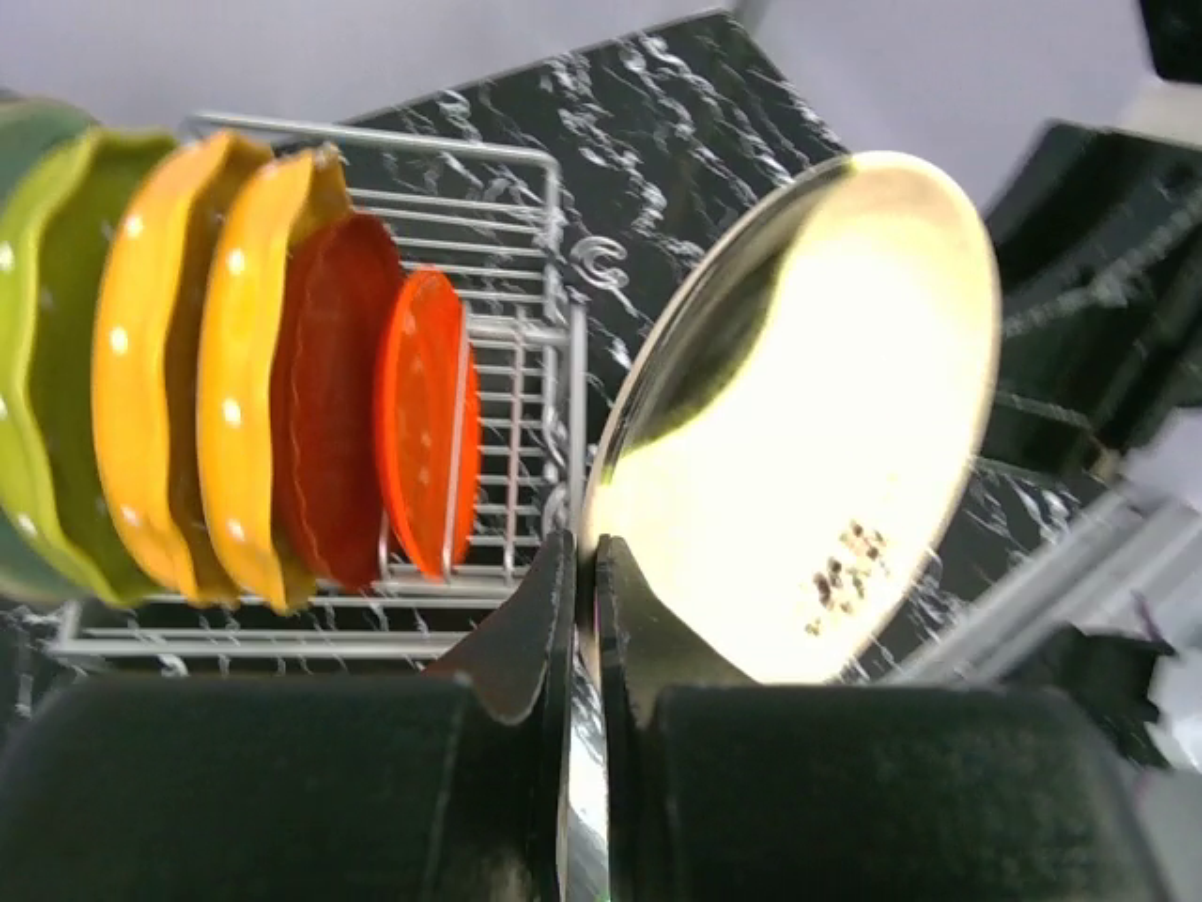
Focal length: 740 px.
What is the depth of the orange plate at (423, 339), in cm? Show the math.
Physical size ≈ 13.7 cm
Edges: (428, 271), (428, 575)
Size in the image = 575 - 271 = 304 px
Depth = focal length * physical size / size in the image = 740 * 13.7 / 304 = 33.3 cm
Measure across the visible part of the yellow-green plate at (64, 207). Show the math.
Physical size ≈ 15.7 cm
Edges: (68, 577), (89, 130)
Size in the image = sqrt((89 - 68)^2 + (577 - 130)^2) = 447 px
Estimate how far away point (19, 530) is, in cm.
24.0
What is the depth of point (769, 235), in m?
0.15
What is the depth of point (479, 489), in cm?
59.4
